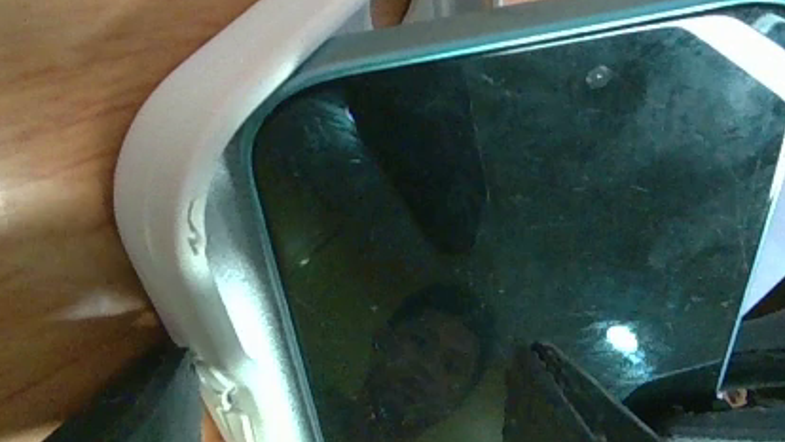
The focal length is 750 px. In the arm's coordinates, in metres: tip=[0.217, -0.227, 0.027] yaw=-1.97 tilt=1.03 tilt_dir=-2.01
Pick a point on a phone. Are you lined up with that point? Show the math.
Phone: pixel (486, 183)
Where the gripper would land if lowered vertically: (326, 377)
Gap right in the image: about 0.016 m
Gap up in the image: about 0.025 m
Image right, in the arm's axes = (cos(yaw), sin(yaw)) = (cos(-1.97), sin(-1.97)) = (-0.389, -0.921)
Image up, in the arm's axes = (-sin(yaw), cos(yaw)) = (0.921, -0.389)
Move = gap right * image right + gap up * image up = 0.016 * (-0.389, -0.921) + 0.025 * (0.921, -0.389) = (0.017, -0.024) m
New position = tip + move = (0.217, -0.227) + (0.017, -0.024) = (0.234, -0.251) m
Length of the move = sqrt(0.017^2 + (-0.024)^2) = 0.029 m
Lined up (within 0.02 m)? 0.029 >= 0.02, so no
